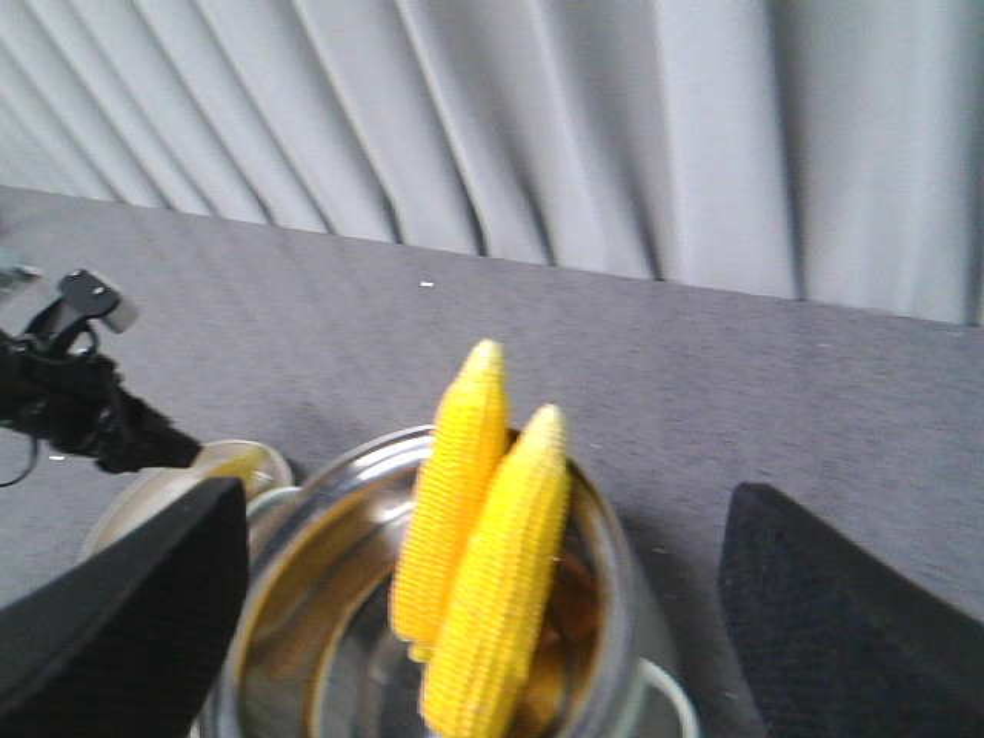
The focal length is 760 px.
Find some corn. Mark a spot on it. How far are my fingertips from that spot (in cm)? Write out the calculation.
Where the fingertips would meet: pixel (493, 538), depth ≈ 12.0 cm
Corn: pixel (477, 675), depth ≈ 39.1 cm
Forward = object depth - fingertip depth = 39.1 - 12.0 = 27.1 cm
Right of the fingertips ≈ -0.8 cm
Down from the fingertips ≈ 13.7 cm
Total distance = √(forward² + right² + down²) = √(27.1² + (-0.8)² + 13.7²) = 30.4 cm
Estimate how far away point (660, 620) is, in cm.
38.4
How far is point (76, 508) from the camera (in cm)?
75.0
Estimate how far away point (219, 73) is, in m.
0.891
